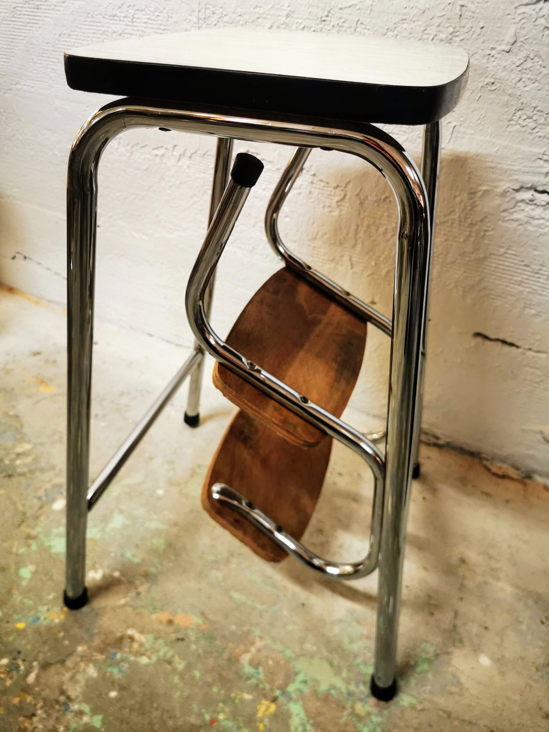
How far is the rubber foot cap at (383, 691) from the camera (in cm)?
67.4
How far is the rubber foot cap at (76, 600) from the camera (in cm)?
75.1
